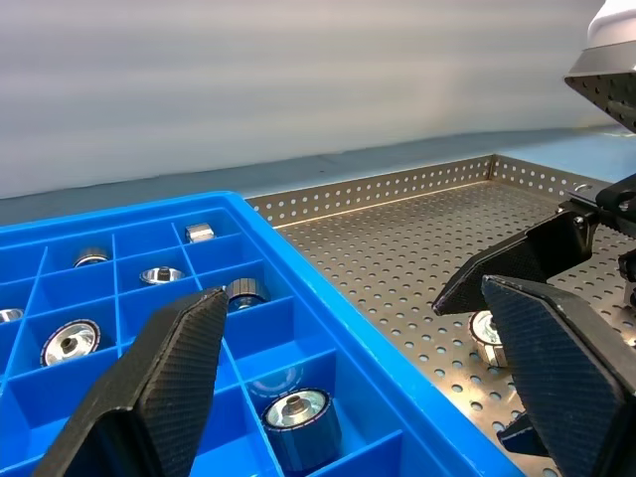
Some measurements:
From the lens, point (434, 204) is about fifty-two centimetres away.
Looking through the camera, point (240, 255) is about thirty-two centimetres away.
Comparing point (397, 289) with point (107, 390), the nearer to the camera is point (107, 390).
Point (521, 300) lies at roughly nine centimetres from the camera.
Seen from the camera, point (15, 362) lies at a depth of twenty centimetres.
